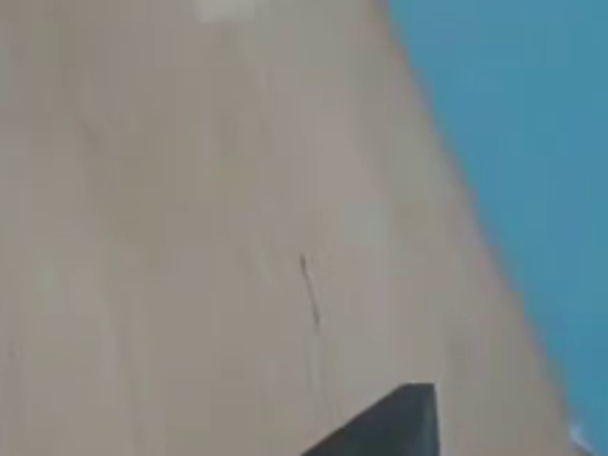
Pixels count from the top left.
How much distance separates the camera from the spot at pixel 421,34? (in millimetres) 282 mm
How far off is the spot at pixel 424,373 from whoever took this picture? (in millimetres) 279 mm
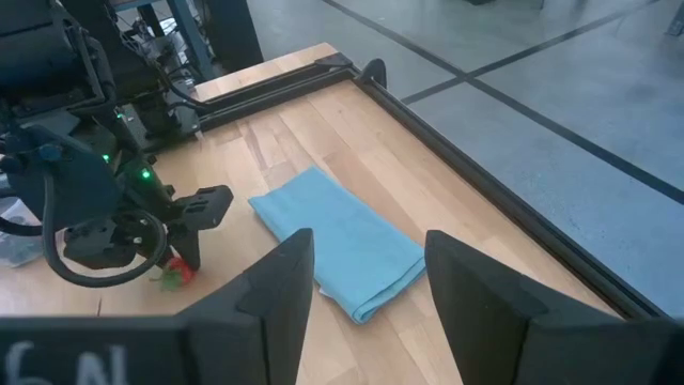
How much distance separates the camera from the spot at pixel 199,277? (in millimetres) 417 mm
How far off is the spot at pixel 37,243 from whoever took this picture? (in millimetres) 462 mm
